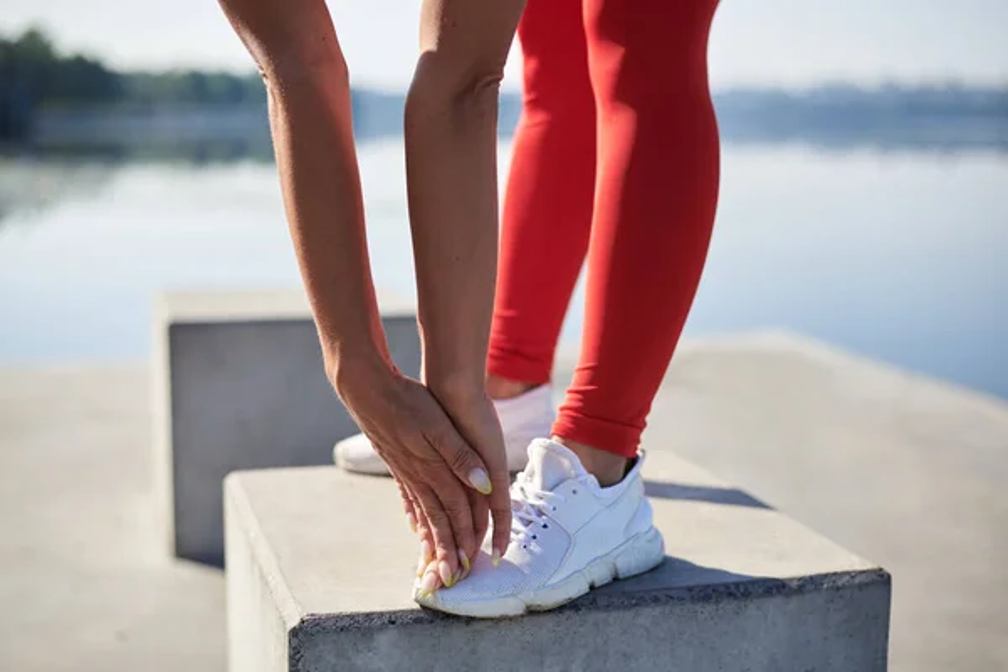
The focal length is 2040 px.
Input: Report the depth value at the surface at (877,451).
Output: 132.8 inches.
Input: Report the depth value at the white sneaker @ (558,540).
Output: 71.1 inches.
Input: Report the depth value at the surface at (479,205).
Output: 66.9 inches.
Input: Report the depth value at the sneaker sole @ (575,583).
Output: 71.3 inches.
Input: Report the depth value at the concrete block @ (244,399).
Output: 112.3 inches.
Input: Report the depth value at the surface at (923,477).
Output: 125.7 inches.
